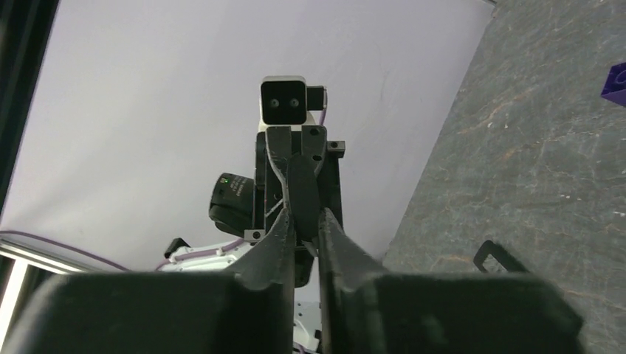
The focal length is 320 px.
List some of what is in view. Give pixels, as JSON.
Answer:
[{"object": "purple cube", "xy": [615, 82]}]

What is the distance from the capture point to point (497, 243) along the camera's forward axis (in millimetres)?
422

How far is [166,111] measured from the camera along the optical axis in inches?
30.38

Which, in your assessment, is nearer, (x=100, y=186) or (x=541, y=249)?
(x=541, y=249)

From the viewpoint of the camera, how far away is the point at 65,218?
0.803 meters

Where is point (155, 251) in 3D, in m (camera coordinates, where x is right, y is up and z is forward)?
(-0.405, -0.192, 0.824)

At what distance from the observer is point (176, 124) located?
777 millimetres

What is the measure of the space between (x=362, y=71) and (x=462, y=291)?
31.30 inches

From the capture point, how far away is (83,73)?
752 mm

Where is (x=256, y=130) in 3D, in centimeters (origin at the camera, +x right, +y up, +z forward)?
(-13.5, 11.8, 78.5)

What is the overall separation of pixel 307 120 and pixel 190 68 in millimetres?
572

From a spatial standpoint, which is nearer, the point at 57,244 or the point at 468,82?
the point at 468,82

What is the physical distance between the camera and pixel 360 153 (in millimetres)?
801

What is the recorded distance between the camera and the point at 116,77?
0.756m

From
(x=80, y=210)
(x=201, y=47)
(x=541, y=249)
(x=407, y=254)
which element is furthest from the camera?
(x=80, y=210)

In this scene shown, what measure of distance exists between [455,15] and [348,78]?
11.70 inches

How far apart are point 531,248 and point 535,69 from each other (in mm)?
285

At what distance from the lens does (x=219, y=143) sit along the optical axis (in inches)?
30.99
